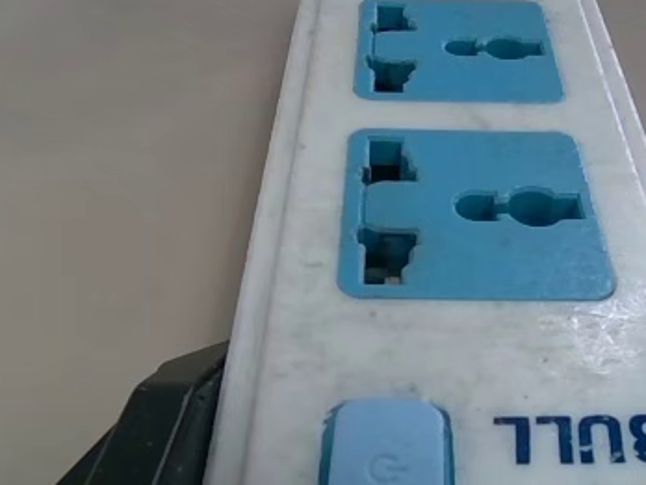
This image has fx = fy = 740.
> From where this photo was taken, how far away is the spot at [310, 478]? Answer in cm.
approximately 6.8cm
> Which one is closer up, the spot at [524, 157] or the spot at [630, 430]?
the spot at [630, 430]
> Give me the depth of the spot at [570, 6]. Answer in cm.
approximately 13.9cm
